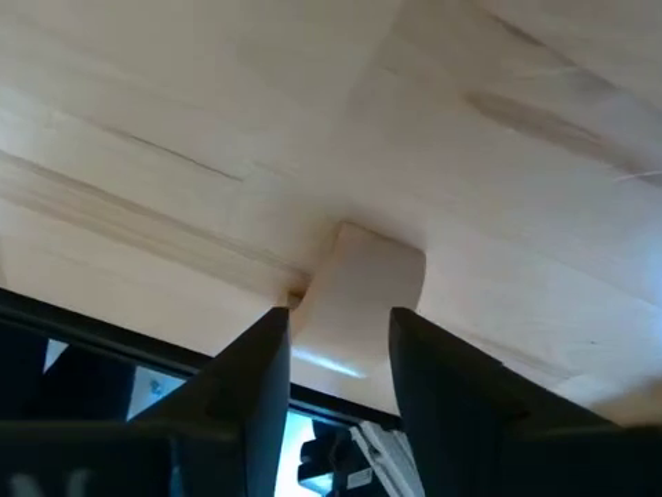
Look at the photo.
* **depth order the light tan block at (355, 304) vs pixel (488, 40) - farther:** light tan block at (355, 304)
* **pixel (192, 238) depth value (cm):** 16
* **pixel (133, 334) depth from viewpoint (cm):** 21
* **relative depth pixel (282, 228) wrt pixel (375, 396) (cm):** -8
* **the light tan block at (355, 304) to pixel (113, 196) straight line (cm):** 9
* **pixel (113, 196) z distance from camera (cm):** 15
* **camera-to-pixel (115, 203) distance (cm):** 15
